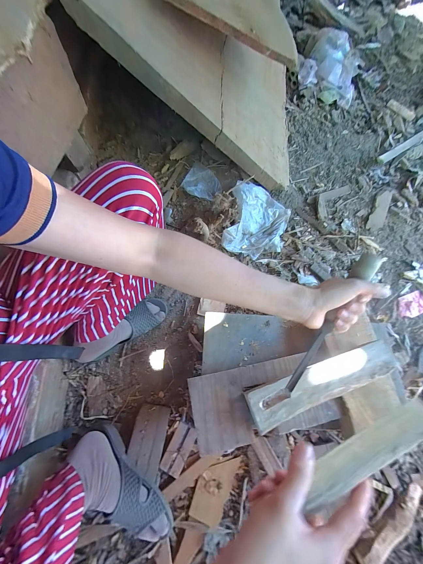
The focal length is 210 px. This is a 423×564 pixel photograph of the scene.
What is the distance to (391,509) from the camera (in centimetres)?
48.2

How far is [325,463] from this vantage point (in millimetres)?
218

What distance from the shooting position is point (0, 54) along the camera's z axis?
13.44 inches

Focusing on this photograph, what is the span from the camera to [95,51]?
49.4 centimetres

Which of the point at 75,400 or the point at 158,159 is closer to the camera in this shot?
the point at 75,400

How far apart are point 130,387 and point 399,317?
2.647 ft

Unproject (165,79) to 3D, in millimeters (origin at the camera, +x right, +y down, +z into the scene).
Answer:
(-113, -497, 524)

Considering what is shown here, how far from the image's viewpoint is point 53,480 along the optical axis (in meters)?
0.371

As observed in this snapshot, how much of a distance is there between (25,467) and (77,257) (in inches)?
18.56

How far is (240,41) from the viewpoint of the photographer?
0.545m

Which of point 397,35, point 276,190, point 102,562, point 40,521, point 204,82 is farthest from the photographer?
point 397,35

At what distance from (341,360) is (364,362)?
3.8cm

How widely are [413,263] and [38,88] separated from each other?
1.151 metres

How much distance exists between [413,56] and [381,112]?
0.495m

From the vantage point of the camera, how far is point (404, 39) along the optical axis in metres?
1.104

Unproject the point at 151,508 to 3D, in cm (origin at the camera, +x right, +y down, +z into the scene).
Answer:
(-11.4, 43.0, 40.6)

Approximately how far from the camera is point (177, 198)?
73.7 cm

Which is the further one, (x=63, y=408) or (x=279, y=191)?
(x=279, y=191)

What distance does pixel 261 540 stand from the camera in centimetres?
17.6

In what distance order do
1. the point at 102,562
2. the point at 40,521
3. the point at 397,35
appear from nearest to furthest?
the point at 40,521 → the point at 102,562 → the point at 397,35

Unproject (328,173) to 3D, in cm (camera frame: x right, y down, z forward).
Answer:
(46.2, -42.9, 84.4)

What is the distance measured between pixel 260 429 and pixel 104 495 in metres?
0.313
